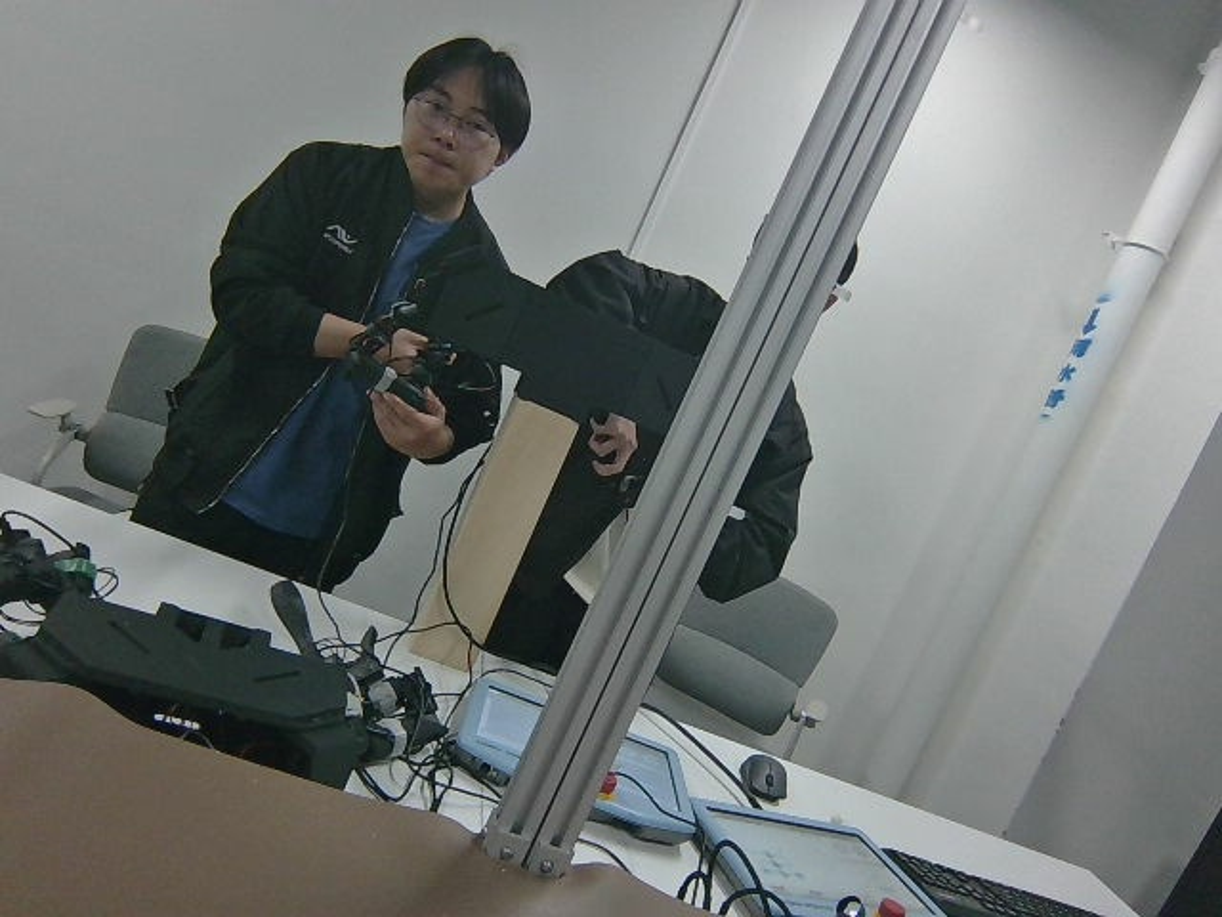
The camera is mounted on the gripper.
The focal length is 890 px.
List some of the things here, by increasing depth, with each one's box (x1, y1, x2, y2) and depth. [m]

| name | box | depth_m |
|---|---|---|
| aluminum extrusion post | [483, 0, 964, 877] | 0.616 |
| wooden board | [409, 399, 577, 671] | 1.241 |
| black computer mouse | [739, 753, 787, 800] | 1.325 |
| gray office chair | [29, 325, 204, 512] | 2.235 |
| white pipe | [626, 0, 754, 258] | 2.461 |
| gray office chair | [657, 579, 838, 757] | 2.567 |
| white pipe | [865, 48, 1222, 804] | 2.603 |

